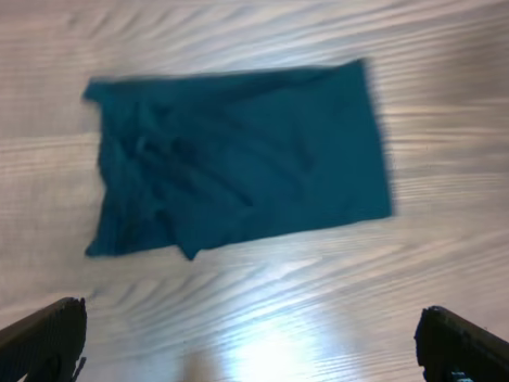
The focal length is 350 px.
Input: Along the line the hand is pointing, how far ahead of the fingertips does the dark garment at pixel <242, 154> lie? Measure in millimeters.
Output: 286 mm
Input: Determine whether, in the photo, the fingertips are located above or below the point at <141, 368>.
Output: Above
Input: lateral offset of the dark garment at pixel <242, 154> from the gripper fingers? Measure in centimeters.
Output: Left: 1.2 cm
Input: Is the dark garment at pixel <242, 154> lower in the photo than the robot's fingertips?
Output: No
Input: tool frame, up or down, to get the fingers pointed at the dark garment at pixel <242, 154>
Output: Down
